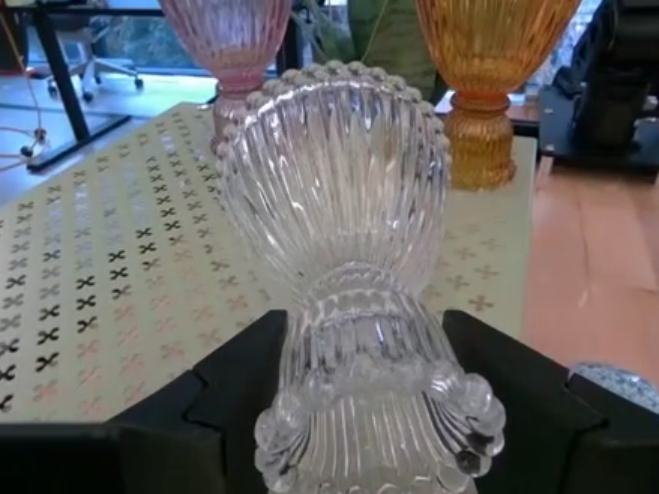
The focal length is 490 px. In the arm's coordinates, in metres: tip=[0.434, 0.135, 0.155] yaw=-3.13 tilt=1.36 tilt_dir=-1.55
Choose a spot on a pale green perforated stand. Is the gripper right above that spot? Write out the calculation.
Pale green perforated stand: pixel (59, 272)
Spot straight below the gripper: (363, 331)
Error right in the picture ≈ -0.103 m
Error up in the picture ≈ 0.058 m
Picture right, in the arm's axes = (cos(yaw), sin(yaw)) = (cos(-3.13), sin(-3.13)) = (-1.000, -0.012)
Picture up, in the arm's axes = (-sin(yaw), cos(yaw)) = (0.012, -1.000)
Move = error right × picture right + error up × picture up = -0.103 × (-1.000, -0.012) + 0.058 × (0.012, -1.000) = (0.104, -0.057) m
Goal = tip + move = (0.434, 0.135) + (0.104, -0.057) = (0.538, 0.078) m
Length of the move = √(0.104² + (-0.057)²) = 0.119 m
Lined up (within 0.02 m)? 0.119 ≥ 0.02, so no
